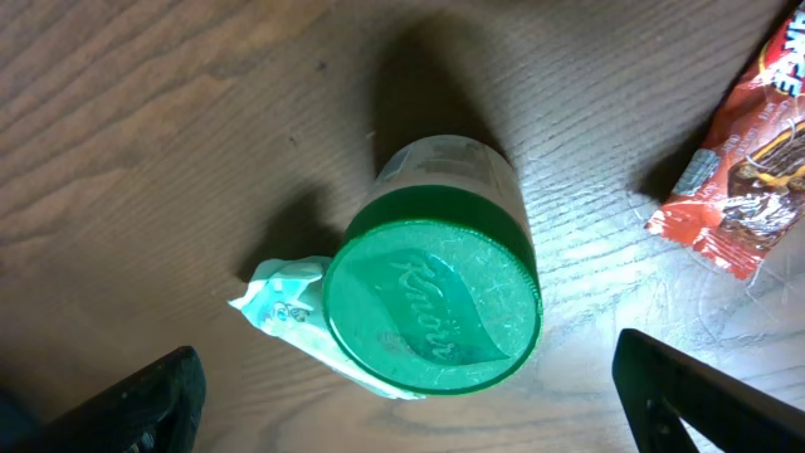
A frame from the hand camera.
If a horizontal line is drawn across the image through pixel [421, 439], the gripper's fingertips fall above it.
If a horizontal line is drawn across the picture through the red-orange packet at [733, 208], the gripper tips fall below it.
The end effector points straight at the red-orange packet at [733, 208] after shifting 12.7 centimetres to the right and 1.3 centimetres up.
